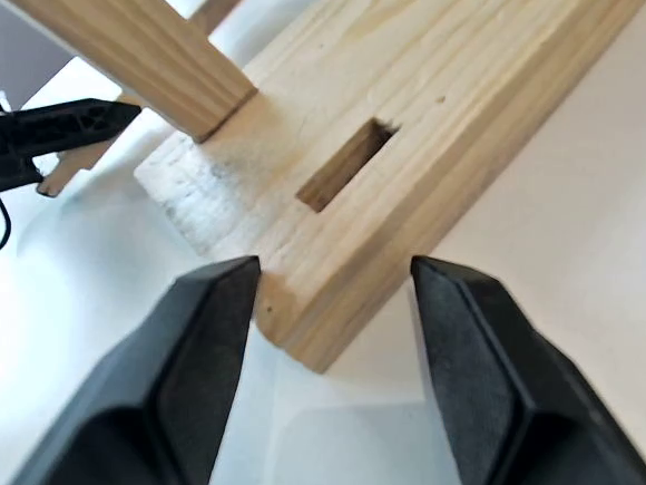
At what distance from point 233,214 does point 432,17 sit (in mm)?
104

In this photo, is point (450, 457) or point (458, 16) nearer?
point (450, 457)

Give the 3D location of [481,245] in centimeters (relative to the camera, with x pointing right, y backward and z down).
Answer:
(5.0, -10.5, 0.1)

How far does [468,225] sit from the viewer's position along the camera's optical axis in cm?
11.1

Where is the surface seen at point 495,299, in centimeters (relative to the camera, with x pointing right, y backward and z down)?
(3.3, -6.5, 1.1)

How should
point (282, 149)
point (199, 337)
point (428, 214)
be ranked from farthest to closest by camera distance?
point (282, 149) → point (428, 214) → point (199, 337)

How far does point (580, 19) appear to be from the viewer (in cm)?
10.5

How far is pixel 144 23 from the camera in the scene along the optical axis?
5.47 inches

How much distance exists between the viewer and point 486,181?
0.112 m

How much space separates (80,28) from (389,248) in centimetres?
14.1

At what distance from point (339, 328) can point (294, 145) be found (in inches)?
2.73

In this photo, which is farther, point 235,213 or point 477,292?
point 235,213

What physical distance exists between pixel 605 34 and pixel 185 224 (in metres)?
0.166

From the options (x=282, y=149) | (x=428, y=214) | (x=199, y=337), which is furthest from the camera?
(x=282, y=149)

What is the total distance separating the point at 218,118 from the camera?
0.163 meters

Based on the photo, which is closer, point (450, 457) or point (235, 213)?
point (450, 457)

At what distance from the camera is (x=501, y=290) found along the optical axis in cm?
6.8

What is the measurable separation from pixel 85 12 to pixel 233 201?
0.289 ft

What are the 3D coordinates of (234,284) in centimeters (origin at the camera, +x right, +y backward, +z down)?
(-2.1, -7.9, 1.0)

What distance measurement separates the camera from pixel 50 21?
0.124 metres

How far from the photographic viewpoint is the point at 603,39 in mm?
117

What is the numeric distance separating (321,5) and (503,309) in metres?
0.186

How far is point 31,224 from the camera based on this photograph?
265 millimetres
